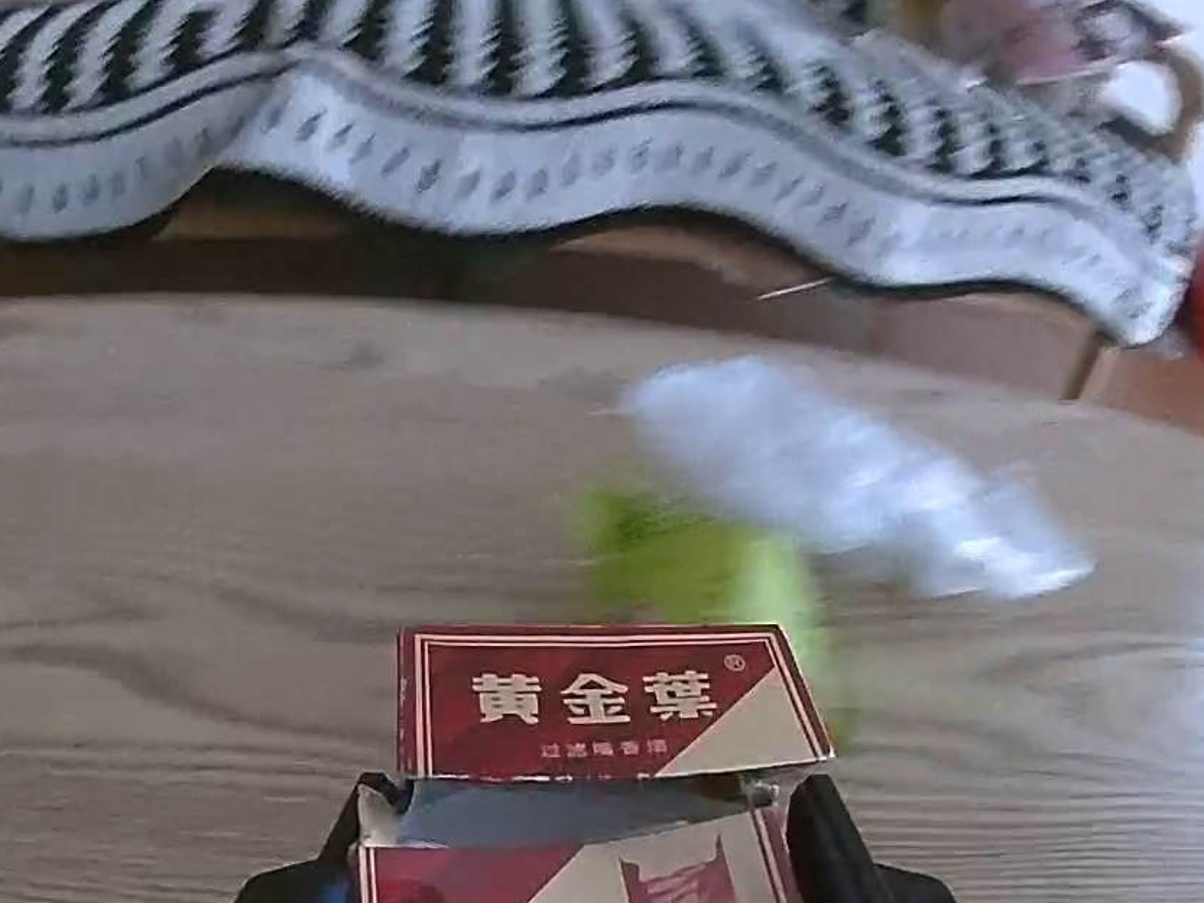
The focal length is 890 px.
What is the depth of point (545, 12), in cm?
76.5
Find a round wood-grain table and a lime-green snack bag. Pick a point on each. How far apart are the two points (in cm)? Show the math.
Round wood-grain table: pixel (7, 577), depth ~ 24.2 cm
Lime-green snack bag: pixel (716, 577), depth ~ 22.4 cm
Difference in the image plane ~ 21.8 cm
Depth difference = 24.2 - 22.4 = 1.8 cm
Distance = sqrt(difference in the image plane**2 + depth difference**2) = sqrt(21.8**2 + 1.8**2) = 21.9 cm
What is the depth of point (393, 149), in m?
0.711
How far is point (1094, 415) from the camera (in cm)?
42.7
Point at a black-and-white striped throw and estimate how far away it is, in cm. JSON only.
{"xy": [470, 71], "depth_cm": 70.4}
